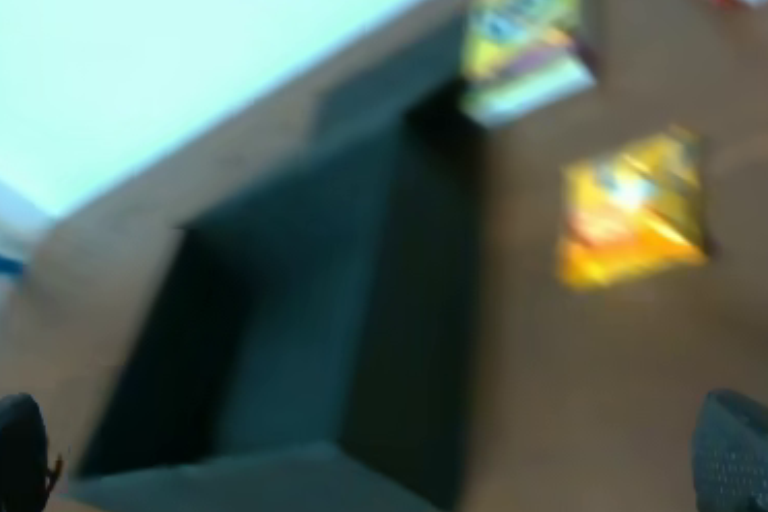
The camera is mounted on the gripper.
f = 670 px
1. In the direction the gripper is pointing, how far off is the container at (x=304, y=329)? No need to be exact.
~286 millimeters
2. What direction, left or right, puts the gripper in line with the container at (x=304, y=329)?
Left
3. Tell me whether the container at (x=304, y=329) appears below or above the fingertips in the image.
Above
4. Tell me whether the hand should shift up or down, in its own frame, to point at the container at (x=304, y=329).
Down
